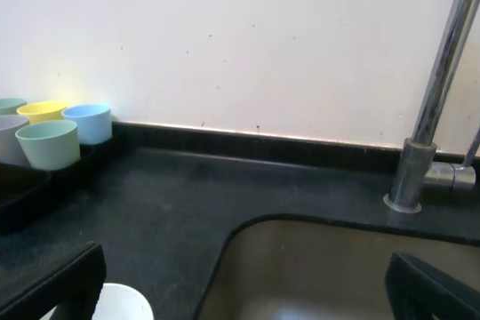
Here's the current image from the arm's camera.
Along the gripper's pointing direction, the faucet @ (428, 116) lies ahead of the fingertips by 25.2 centimeters.
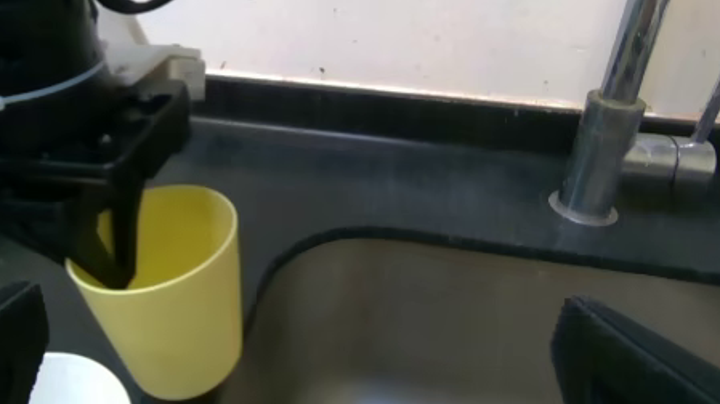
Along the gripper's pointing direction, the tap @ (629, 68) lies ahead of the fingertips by 25.0 centimeters.
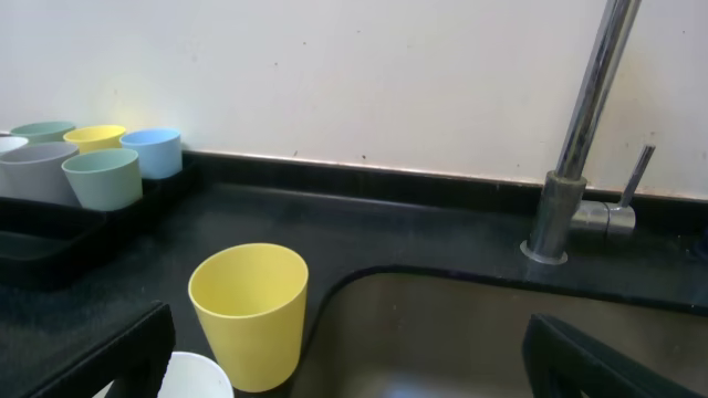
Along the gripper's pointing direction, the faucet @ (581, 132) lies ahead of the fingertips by 25.2 centimeters.
